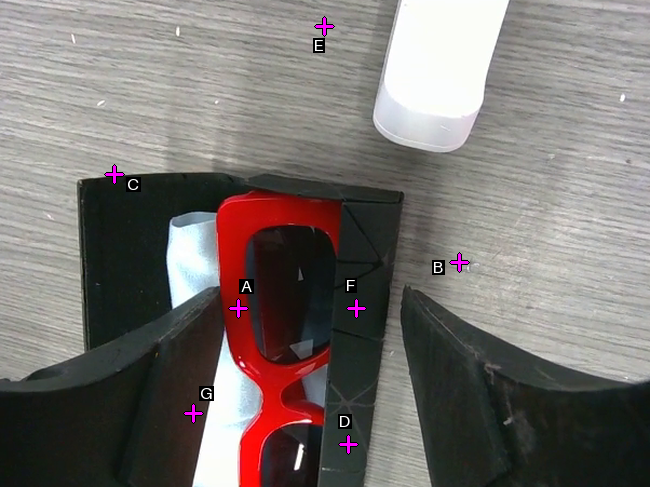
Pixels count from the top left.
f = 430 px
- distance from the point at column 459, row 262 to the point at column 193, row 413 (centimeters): 10
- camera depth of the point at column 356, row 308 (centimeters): 14
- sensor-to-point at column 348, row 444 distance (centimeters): 15
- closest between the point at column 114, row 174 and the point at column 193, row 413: point at column 193, row 413
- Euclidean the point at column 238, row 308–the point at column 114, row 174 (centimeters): 8
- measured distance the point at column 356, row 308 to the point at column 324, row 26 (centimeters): 10
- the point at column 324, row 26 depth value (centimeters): 14
